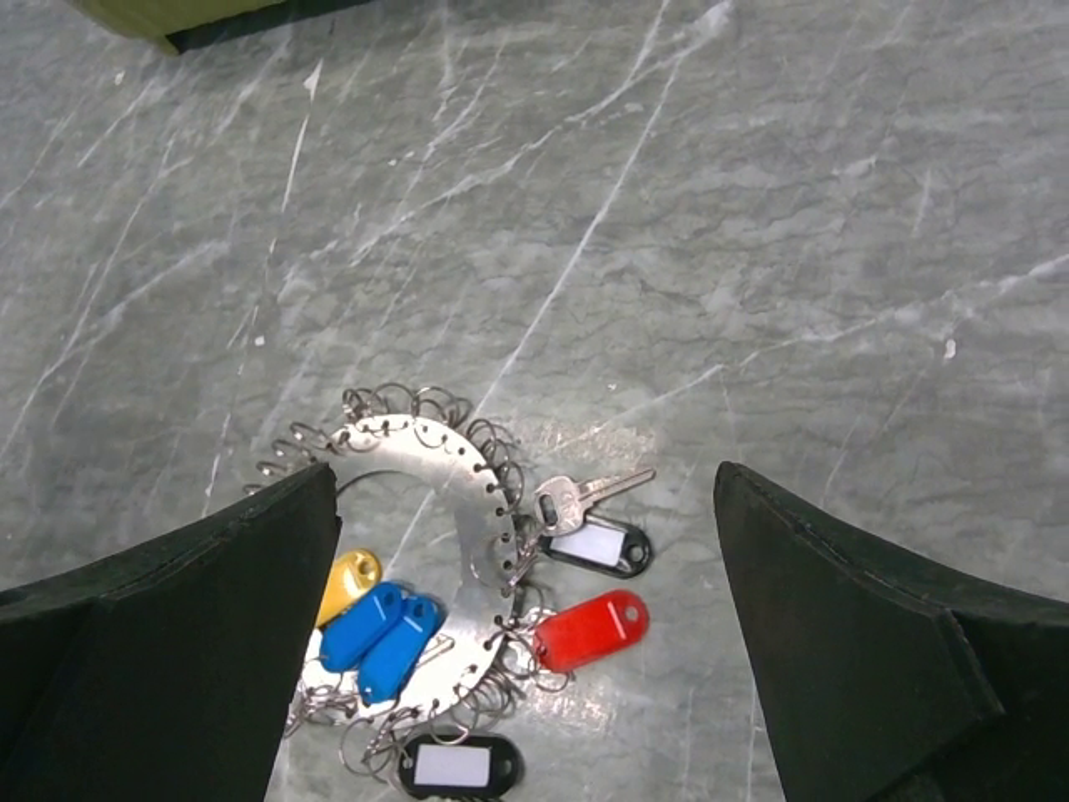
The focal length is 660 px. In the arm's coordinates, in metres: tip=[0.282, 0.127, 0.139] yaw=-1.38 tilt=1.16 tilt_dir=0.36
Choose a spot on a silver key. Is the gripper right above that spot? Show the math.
Silver key: at (562, 500)
Spot straight below the gripper: (653, 518)
Offset right in the picture ~ -0.039 m
Offset up in the picture ~ 0.009 m
Picture right, in the arm's axes = (cos(yaw), sin(yaw)) = (cos(-1.38), sin(-1.38)) = (0.190, -0.982)
Picture up, in the arm's axes = (-sin(yaw), cos(yaw)) = (0.982, 0.190)
Move = offset right * picture right + offset up * picture up = -0.039 * (0.190, -0.982) + 0.009 * (0.982, 0.190) = (0.001, 0.040) m
Target = tip + move = (0.282, 0.127) + (0.001, 0.040) = (0.283, 0.167) m
Length of the move = sqrt(0.001**2 + 0.040**2) = 0.040 m
Lined up (within 0.02 m)? 0.040 >= 0.02, so no
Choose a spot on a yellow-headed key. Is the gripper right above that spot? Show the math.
Yellow-headed key: at (354, 572)
Spot straight below the gripper: (653, 518)
Offset right in the picture ~ -0.139 m
Offset up in the picture ~ -0.022 m
Picture right, in the arm's axes = (cos(yaw), sin(yaw)) = (cos(-1.38), sin(-1.38)) = (0.190, -0.982)
Picture up, in the arm's axes = (-sin(yaw), cos(yaw)) = (0.982, 0.190)
Move = offset right * picture right + offset up * picture up = -0.139 * (0.190, -0.982) + (-0.022) * (0.982, 0.190) = (-0.048, 0.132) m
Target = tip + move = (0.282, 0.127) + (-0.048, 0.132) = (0.234, 0.259) m
Length of the move = sqrt((-0.048)**2 + 0.132**2) = 0.140 m
Lined up (within 0.02 m)? 0.140 >= 0.02, so no
